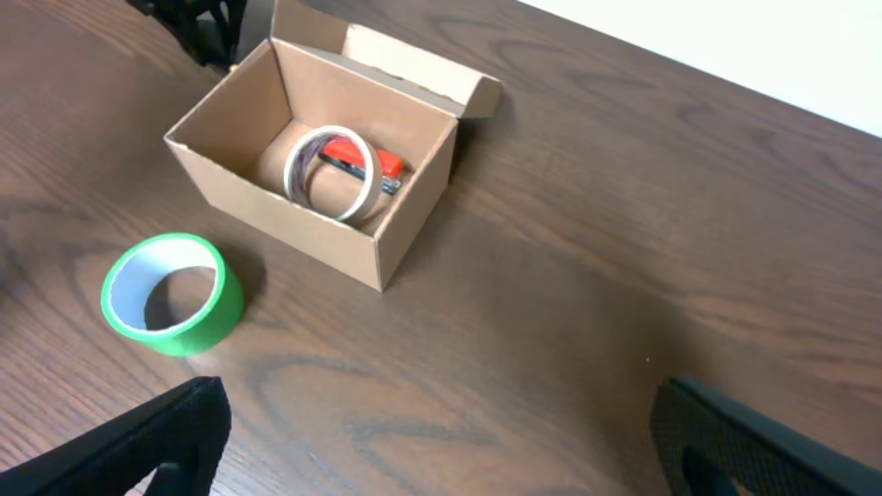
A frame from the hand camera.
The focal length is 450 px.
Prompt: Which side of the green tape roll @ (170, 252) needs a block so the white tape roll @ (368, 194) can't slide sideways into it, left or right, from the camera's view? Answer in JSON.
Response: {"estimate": "right"}

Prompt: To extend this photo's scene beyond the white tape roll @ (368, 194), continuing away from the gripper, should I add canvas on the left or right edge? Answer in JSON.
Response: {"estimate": "left"}

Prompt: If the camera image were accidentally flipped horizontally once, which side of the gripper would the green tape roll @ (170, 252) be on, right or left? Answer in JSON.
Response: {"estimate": "right"}

